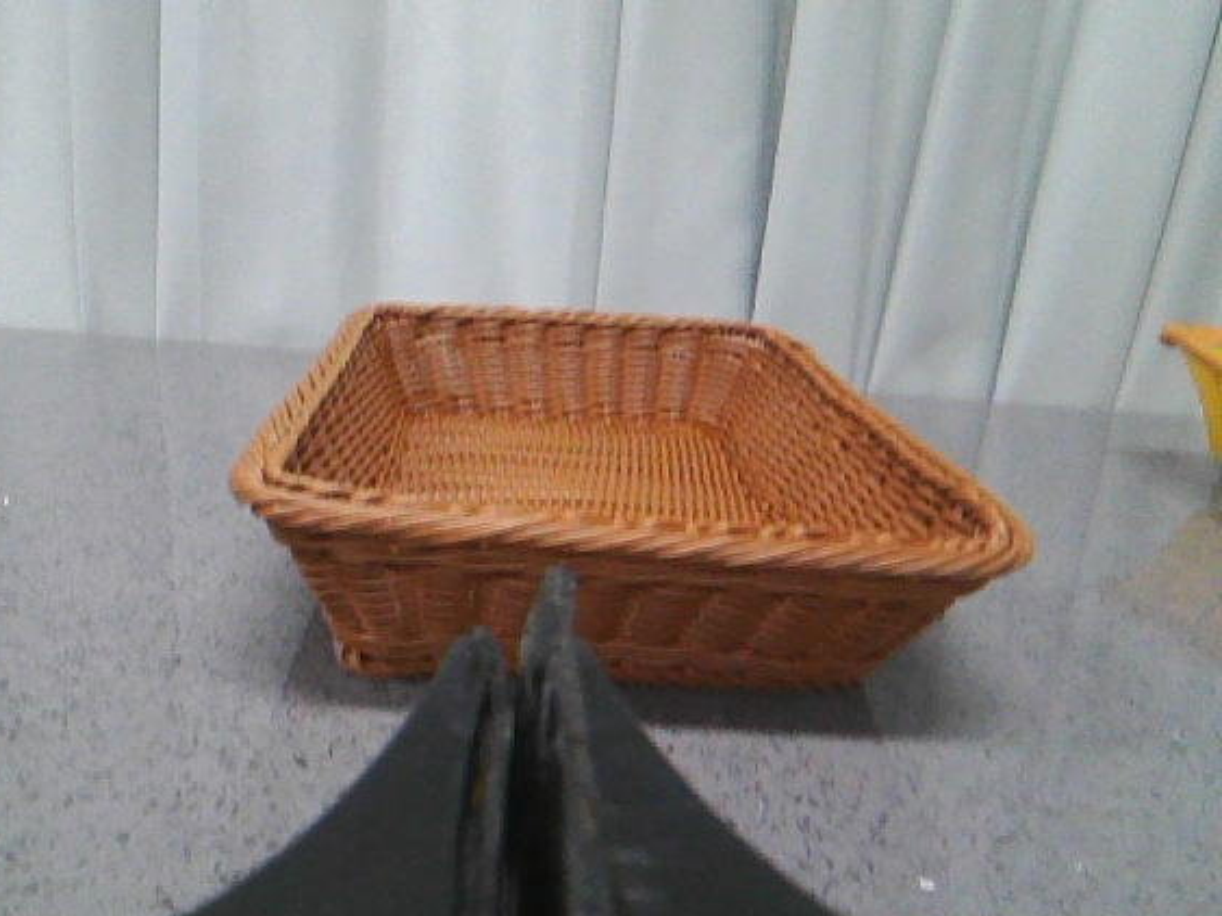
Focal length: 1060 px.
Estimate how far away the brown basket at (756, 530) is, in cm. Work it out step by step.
Physical size ≈ 23.8 cm
Edge pixels: (232, 485), (1003, 507)
Size in pixels = √((1003 - 232)² + (507 - 485)²) = 771 px
Depth = focal length · physical size / size in pixels = 1060 · 23.8 / 771 = 32.7 cm
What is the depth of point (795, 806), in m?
0.293
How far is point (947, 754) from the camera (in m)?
0.324
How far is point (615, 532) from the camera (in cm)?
29.6
